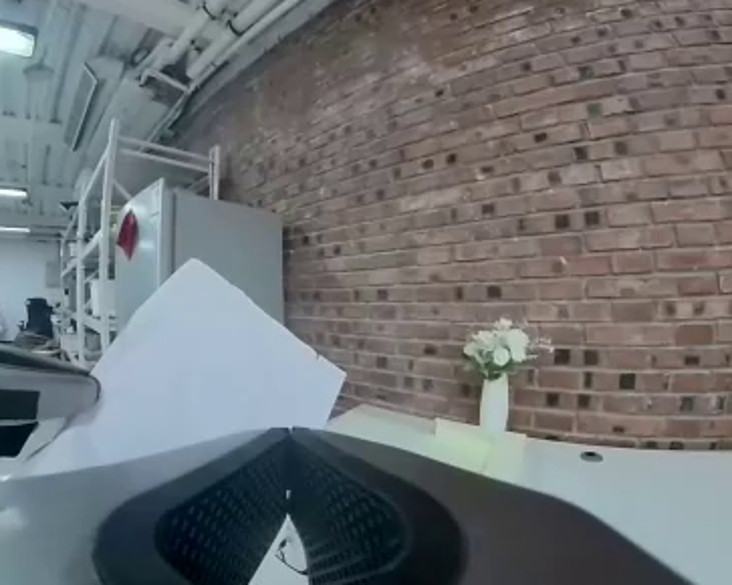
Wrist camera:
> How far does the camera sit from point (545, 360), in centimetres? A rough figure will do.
81 centimetres.
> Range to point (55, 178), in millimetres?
Point (55, 178) sits about 2660 millimetres away.
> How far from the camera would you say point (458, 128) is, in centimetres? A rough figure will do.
It's 91 centimetres away.
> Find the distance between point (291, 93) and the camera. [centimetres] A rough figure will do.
Looks like 128 centimetres.
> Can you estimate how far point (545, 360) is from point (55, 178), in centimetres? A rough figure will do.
I get 533 centimetres.
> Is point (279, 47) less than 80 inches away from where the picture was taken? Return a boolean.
True
